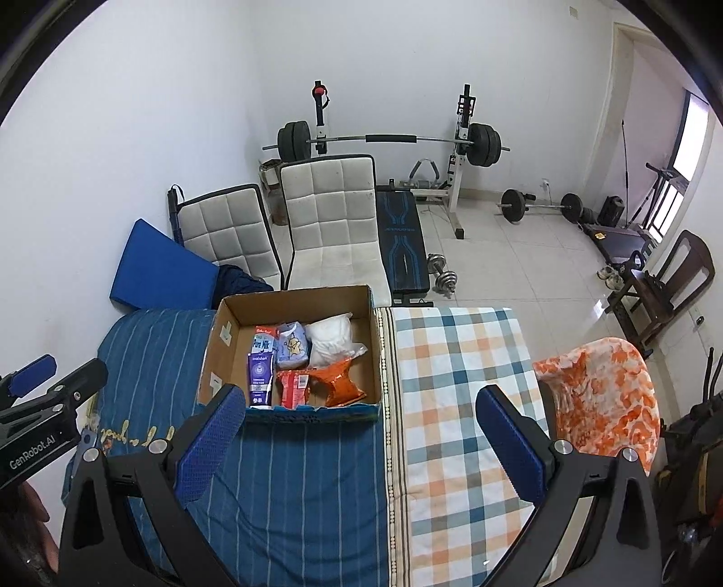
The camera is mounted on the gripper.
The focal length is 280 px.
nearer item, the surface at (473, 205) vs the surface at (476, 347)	surface at (476, 347)
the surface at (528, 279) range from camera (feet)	5.4
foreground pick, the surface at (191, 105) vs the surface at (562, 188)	surface at (191, 105)
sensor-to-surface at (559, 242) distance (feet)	6.3
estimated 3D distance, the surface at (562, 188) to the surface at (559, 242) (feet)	2.1
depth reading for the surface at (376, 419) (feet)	1.6
